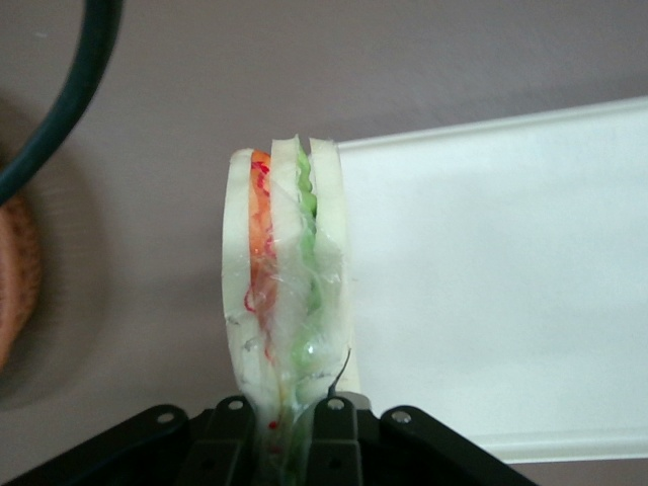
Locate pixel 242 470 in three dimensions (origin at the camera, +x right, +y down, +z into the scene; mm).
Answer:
(-20, 52, 92)

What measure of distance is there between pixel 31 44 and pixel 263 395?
35.6cm

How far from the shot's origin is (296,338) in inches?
4.79

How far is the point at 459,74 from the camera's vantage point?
11.19 inches

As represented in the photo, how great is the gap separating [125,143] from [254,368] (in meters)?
0.27

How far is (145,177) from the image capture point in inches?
12.59

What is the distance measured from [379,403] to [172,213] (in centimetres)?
23.3

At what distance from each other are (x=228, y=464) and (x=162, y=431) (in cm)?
2.8

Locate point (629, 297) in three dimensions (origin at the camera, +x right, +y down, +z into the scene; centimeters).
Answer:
(22.9, 3.7, 29.5)

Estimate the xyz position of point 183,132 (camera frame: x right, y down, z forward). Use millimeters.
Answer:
(-114, -92, 311)

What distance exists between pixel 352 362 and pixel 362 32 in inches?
9.19

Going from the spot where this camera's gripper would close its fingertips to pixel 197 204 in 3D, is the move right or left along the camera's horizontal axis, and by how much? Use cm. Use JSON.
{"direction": "left", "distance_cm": 9.3}

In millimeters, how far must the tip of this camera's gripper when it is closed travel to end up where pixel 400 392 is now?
188

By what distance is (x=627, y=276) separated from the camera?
0.29 m

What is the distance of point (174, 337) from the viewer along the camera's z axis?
33.9cm

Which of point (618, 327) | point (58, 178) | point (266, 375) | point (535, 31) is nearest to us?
point (266, 375)

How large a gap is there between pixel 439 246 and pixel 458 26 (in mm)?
159

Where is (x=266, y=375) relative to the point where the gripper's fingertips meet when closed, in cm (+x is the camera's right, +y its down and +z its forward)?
(-0.6, -1.4, -4.5)

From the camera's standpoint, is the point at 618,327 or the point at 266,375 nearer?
the point at 266,375

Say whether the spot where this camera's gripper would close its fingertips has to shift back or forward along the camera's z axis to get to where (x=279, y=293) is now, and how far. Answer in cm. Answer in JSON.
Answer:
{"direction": "back", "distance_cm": 3.8}

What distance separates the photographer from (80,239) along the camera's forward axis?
1.091 ft

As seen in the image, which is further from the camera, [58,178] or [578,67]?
[58,178]

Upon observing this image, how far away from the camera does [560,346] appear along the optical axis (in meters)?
0.31

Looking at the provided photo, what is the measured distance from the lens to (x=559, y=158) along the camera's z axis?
0.934ft

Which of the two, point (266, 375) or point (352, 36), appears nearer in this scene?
point (266, 375)

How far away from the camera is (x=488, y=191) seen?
0.961 feet

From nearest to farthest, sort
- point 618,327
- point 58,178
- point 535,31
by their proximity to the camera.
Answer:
point 535,31, point 618,327, point 58,178
